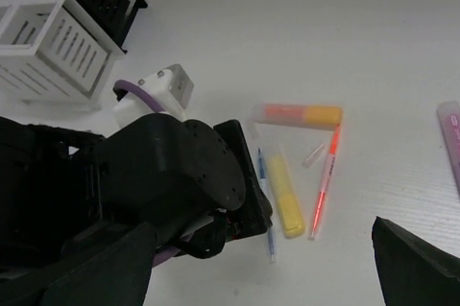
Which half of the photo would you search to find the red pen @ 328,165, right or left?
right
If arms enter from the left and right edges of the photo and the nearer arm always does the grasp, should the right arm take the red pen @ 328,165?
yes
